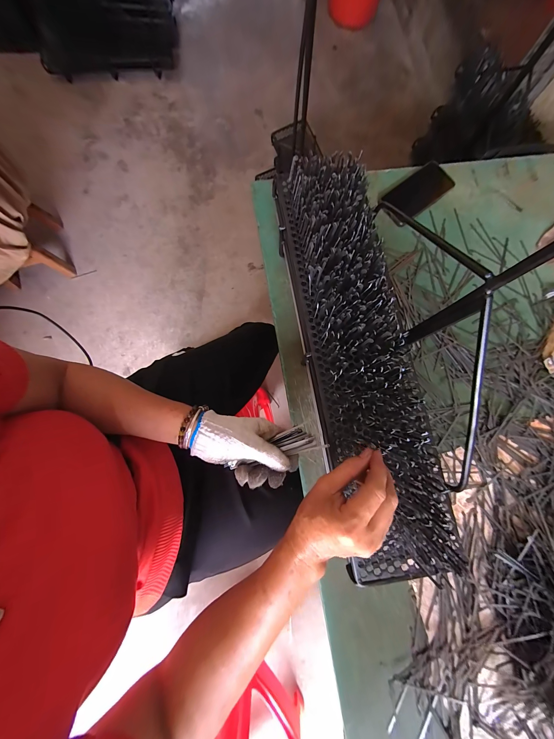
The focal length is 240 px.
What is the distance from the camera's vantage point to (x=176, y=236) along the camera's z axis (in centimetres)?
113.5

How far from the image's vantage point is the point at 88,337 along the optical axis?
1.040 metres

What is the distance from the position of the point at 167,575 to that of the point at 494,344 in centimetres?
68.6

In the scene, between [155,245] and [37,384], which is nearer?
[37,384]

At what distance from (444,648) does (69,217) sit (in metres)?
2.034

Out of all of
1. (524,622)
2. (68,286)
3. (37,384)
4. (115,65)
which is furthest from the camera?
(115,65)

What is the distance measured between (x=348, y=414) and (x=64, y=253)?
1582mm

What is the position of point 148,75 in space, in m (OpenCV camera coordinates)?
(-0.697, -1.596, 1.308)

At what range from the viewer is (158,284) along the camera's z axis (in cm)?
114.4

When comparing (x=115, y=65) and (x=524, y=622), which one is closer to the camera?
(x=524, y=622)

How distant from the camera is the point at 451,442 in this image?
423 millimetres

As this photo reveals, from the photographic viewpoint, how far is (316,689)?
87.1 centimetres

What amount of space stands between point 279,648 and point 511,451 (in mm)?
1099

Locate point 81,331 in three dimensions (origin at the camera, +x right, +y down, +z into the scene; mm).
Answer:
(-842, -166, 1040)

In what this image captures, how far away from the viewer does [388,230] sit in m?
0.499

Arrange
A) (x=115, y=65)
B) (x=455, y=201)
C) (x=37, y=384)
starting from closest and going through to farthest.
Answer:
1. (x=37, y=384)
2. (x=455, y=201)
3. (x=115, y=65)

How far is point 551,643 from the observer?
342 millimetres

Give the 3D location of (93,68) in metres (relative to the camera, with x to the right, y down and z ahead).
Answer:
(-0.961, -1.579, 1.264)

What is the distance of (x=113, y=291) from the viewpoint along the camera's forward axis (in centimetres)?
113.0

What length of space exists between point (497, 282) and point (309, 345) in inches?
8.17

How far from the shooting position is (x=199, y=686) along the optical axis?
221 millimetres

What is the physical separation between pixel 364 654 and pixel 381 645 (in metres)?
0.028

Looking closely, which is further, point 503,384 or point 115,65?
point 115,65
